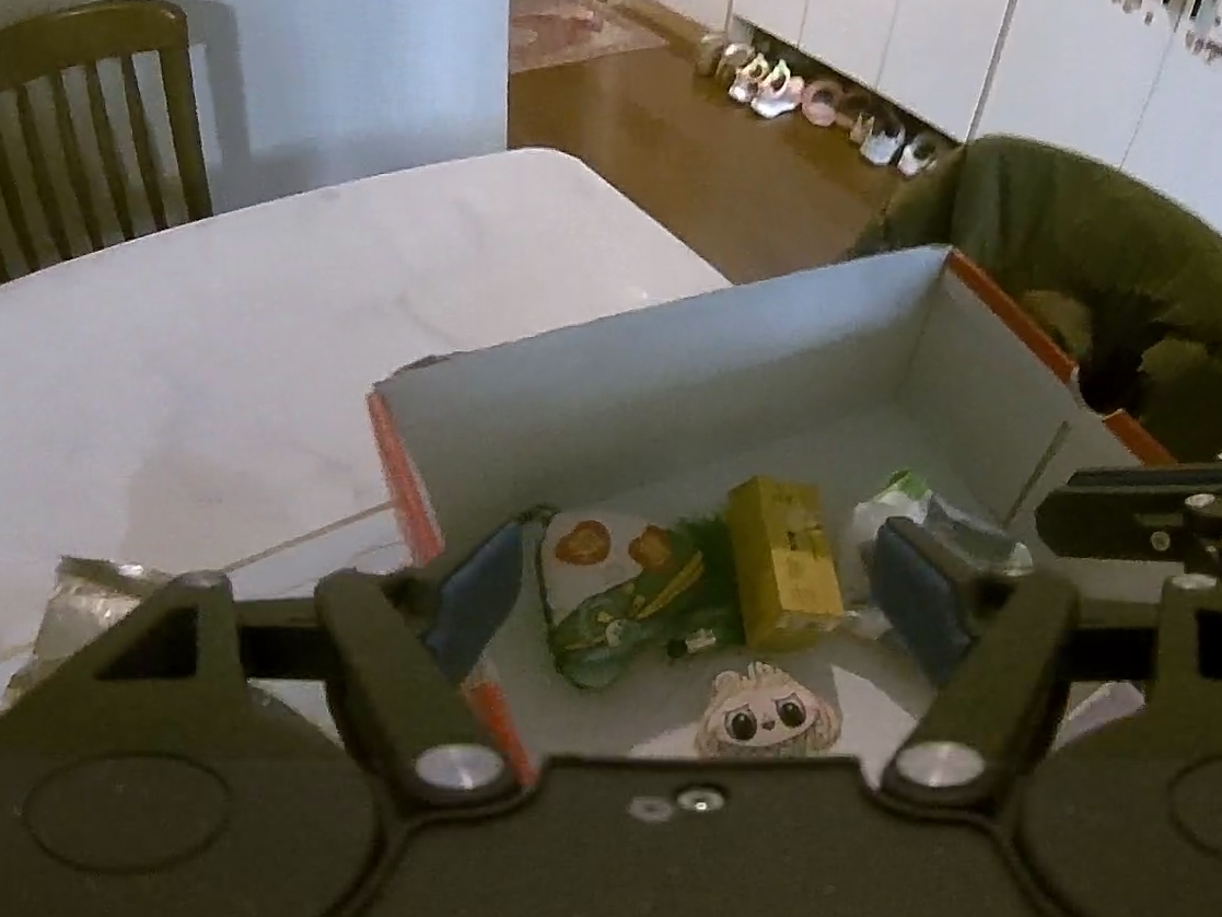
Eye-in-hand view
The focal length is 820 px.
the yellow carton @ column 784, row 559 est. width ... 0.041 m.
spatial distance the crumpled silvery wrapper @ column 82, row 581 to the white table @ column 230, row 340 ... 0.194 m.
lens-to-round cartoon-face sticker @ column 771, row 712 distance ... 0.275 m.
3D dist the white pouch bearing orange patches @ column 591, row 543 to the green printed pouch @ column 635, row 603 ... 0.029 m.
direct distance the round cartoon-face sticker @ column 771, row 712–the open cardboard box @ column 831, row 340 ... 0.180 m.
